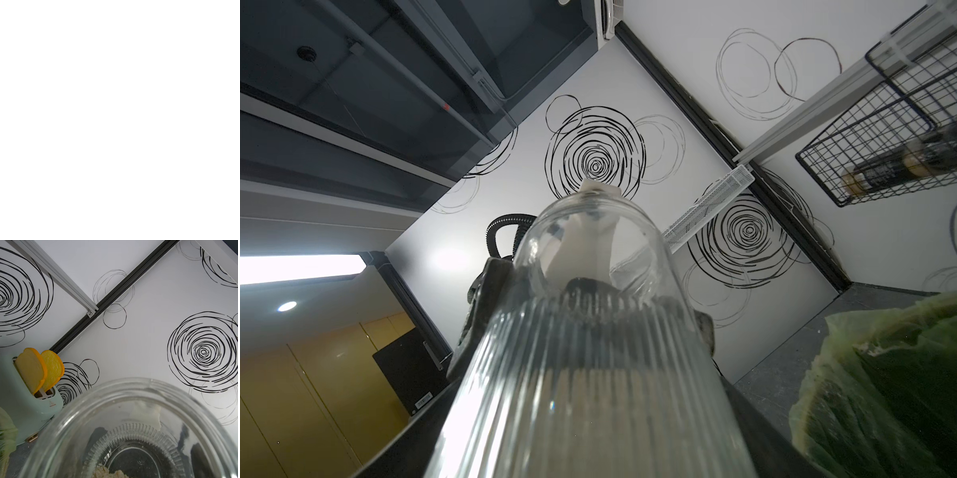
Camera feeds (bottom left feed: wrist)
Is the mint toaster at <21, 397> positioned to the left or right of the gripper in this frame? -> Left
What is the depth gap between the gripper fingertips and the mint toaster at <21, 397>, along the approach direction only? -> ~0.237 m
